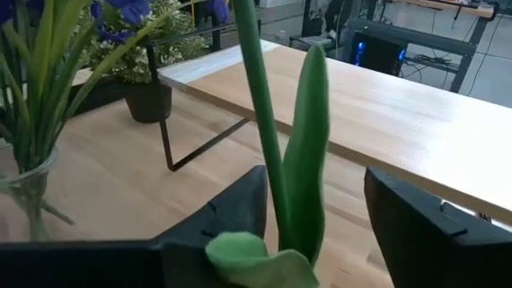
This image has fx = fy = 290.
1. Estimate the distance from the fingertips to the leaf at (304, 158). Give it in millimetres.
10
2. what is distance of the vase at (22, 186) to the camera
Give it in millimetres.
193
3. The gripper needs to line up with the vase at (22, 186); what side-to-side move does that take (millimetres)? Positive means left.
191
